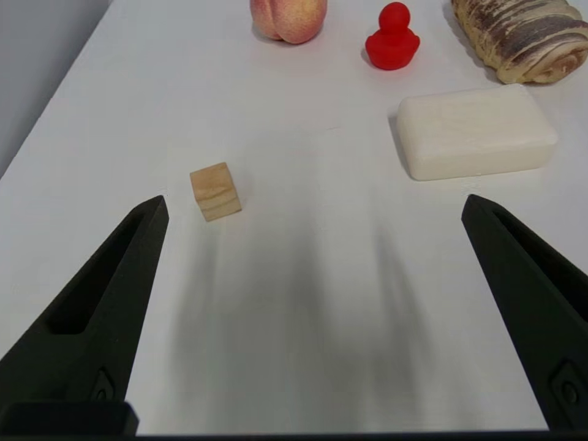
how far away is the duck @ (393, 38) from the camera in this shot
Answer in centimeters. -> 32.8 centimeters.
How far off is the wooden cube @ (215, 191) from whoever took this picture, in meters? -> 0.244 meters.
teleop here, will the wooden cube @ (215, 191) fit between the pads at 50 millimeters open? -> Yes.
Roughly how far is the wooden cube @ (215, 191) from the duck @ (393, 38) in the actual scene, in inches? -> 8.2 inches.
